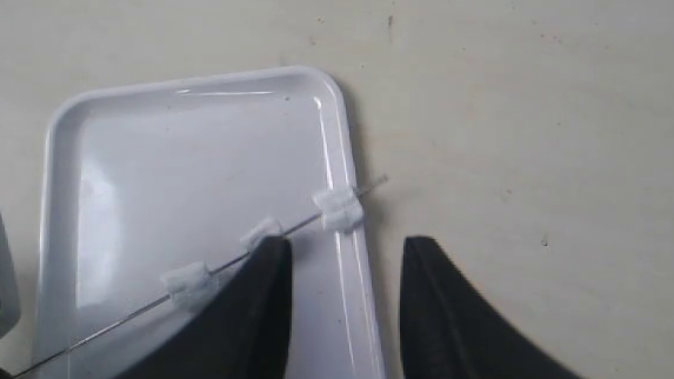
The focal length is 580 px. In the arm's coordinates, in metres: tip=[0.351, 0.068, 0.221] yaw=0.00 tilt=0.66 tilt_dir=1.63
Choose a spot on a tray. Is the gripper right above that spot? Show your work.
Tray: at (162, 171)
Where the gripper would land: (357, 296)
Error right in the picture ≈ -0.129 m
Error up in the picture ≈ 0.077 m
Picture right, in the arm's axes = (cos(yaw), sin(yaw)) = (cos(0.00), sin(0.00)) = (1.000, 0.000)
Picture up, in the arm's axes = (-sin(yaw), cos(yaw)) = (0.000, 1.000)
Move = error right × picture right + error up × picture up = -0.129 × (1.000, 0.000) + 0.077 × (0.000, 1.000) = (-0.129, 0.077) m
Goal = tip + move = (0.351, 0.068) + (-0.129, 0.077) = (0.222, 0.145) m
Distance to move = √((-0.129)² + 0.077²) = 0.150 m
Lined up (within 0.02 m)? 0.150 ≥ 0.02, so no
